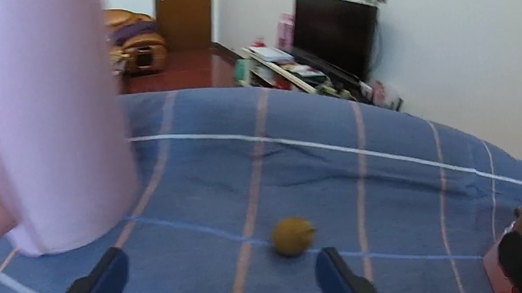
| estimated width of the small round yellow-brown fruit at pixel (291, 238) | 28 mm |
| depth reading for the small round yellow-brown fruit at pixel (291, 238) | 170 mm |
